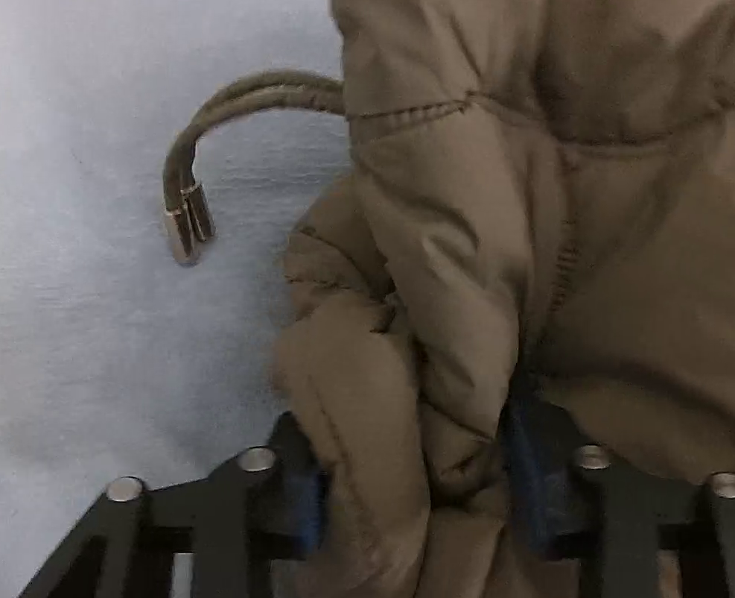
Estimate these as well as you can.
- depth of pixel [357, 534]
- The photo places pixel [357, 534] at a depth of 3.4 in.
- Could you estimate how far pixel [708, 489] is from the camera?
- Pixel [708, 489] has a depth from the camera of 2.5 in.
- How far does pixel [475, 250] lie from the point of view of this shot?
- Pixel [475, 250] is at a depth of 3.4 in.
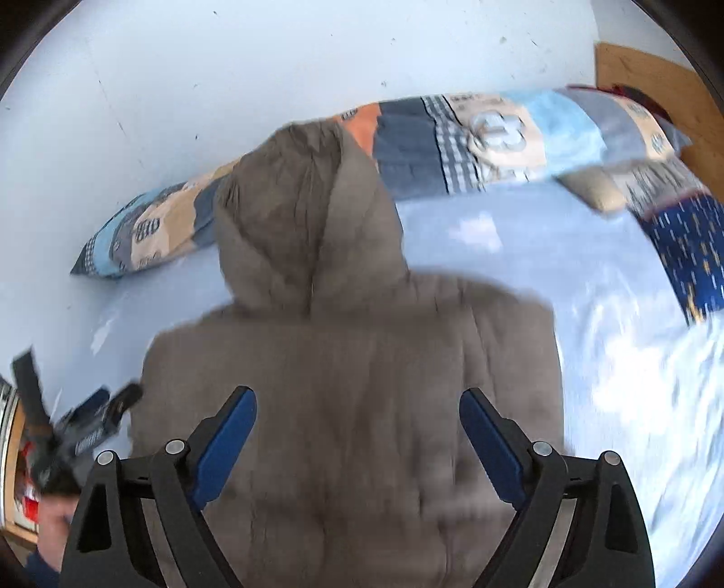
- depth of pixel [504, 274]
- The photo places pixel [504, 274] at a depth of 13.2 in.
- Could you estimate how far pixel [474, 460] is from the camera?
- Pixel [474, 460] has a depth from the camera of 6.5 in.
- How far does pixel [452, 191] lie from the point of view of this shot?
- Pixel [452, 191] is at a depth of 18.3 in.
